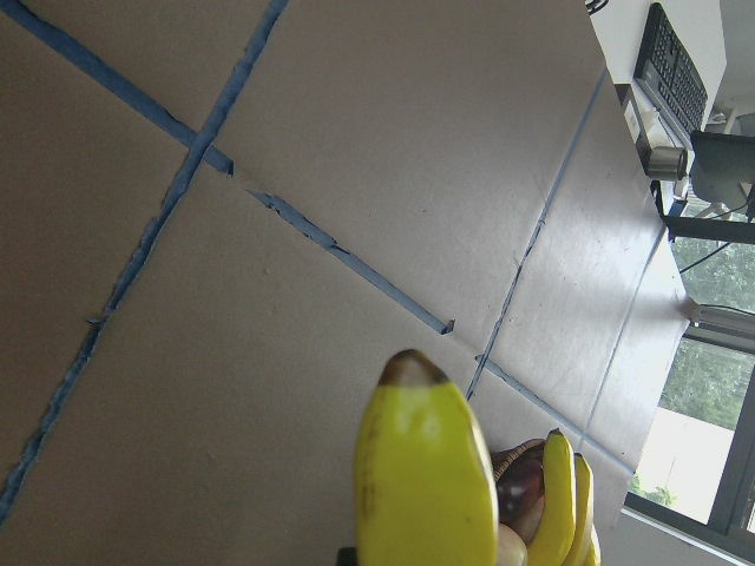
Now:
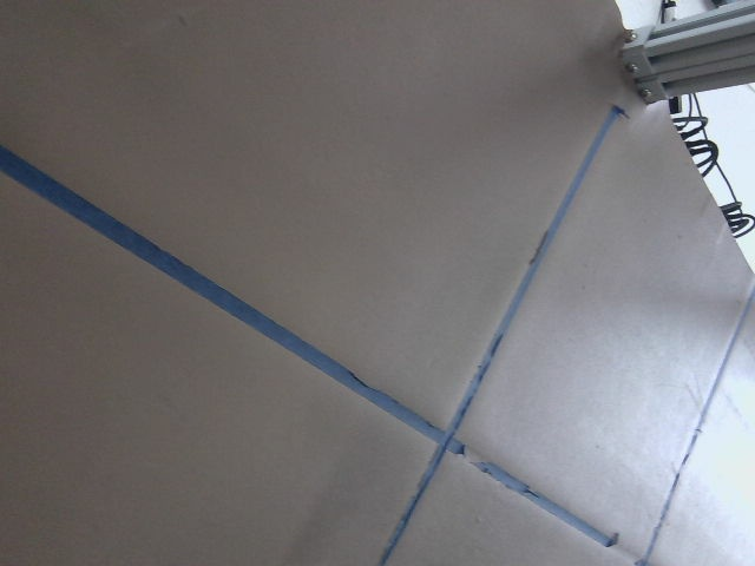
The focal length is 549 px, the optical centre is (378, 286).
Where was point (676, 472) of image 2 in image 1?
[518, 264]
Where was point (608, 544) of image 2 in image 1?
[442, 331]
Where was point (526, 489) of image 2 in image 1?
[333, 244]
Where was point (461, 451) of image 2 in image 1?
[229, 169]
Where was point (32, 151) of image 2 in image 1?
out of view
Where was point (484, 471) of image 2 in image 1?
[268, 206]
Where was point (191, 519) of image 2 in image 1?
out of view
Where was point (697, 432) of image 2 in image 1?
[541, 223]
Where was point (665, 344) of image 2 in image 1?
[505, 107]
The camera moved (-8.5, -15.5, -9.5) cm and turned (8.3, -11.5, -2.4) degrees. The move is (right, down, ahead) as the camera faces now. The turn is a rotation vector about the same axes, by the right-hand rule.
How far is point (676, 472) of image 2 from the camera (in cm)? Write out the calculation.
In image 1: (518, 264)
Lens distortion: small
With the camera's turn undone = (518, 264) rotated by (-8.3, 11.5, 2.4) degrees = (644, 354)
Parallax in y = 354 - 472 = -118 px
Pixels from centre = 354 - 286 = 68 px
Depth = (focal length * move down - pixels from centre * move ahead) / parallax = (549 * (-15.5) - 68 * (-9.5)) / (-118) = (-8509.5 - (-646)) / (-118) = -7863.5 / (-118) = 66.6 cm
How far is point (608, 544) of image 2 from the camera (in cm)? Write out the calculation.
In image 1: (442, 331)
Lens distortion: small
With the camera's turn undone = (442, 331) rotated by (-8.3, 11.5, 2.4) degrees = (557, 422)
Parallax in y = 422 - 544 = -122 px
Pixels from centre = 422 - 286 = 136 px
Depth = (focal length * move down - pixels from centre * move ahead) / parallax = (549 * (-15.5) - 136 * (-9.5)) / (-122) = (-8509.5 - (-1292)) / (-122) = -7217.5 / (-122) = 59.2 cm
